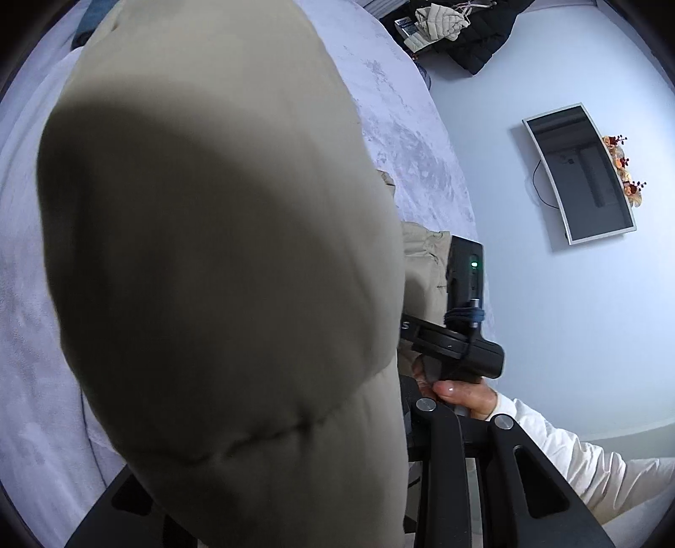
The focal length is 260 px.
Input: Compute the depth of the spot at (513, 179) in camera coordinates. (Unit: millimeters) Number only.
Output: 1144
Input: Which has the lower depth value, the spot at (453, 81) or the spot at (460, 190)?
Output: spot at (460, 190)
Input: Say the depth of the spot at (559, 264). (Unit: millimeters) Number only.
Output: 1006
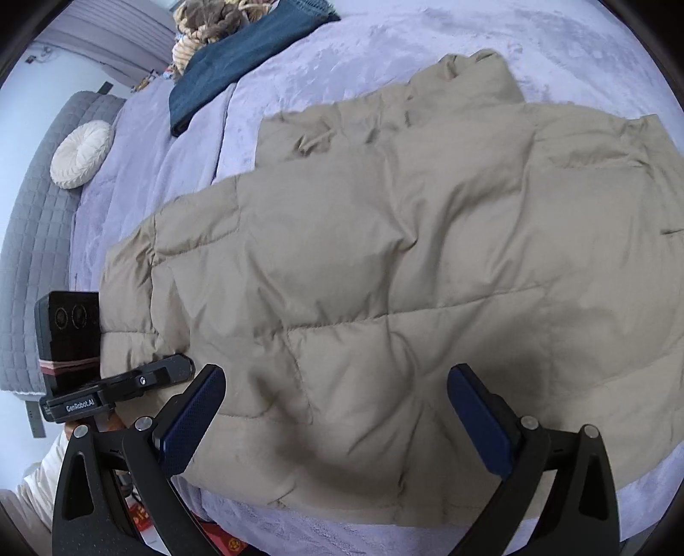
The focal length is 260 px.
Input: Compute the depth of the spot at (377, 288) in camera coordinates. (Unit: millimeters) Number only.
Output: 158
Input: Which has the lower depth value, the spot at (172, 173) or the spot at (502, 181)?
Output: spot at (502, 181)
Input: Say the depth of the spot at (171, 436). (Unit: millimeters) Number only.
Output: 58
